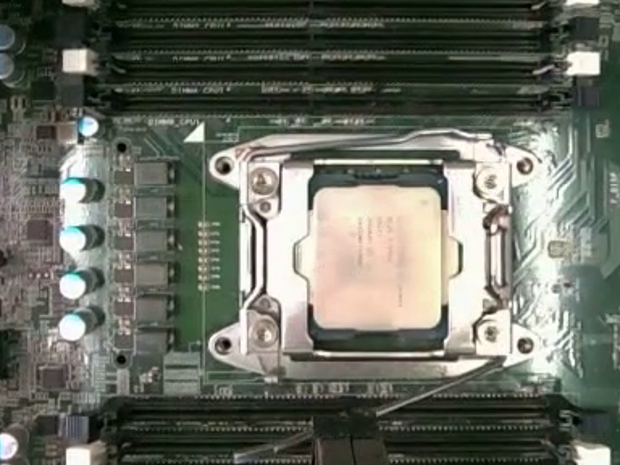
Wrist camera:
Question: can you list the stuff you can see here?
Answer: a green circuit board, a cpu in a metal socket frame, black memory slots with white clips, capacitors, and metal levers.

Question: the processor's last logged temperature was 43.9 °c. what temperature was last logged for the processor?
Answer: 43.9 °c

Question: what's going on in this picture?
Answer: it's a top-down close-up of a green motherboard with a cpu sitting in a metal socket frame and memory slots above and below it.

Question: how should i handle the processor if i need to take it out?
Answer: ground yourself first, release the levers and open the frame, then lift it straight up by its edges.

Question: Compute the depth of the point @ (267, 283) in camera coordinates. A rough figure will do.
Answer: 196 mm

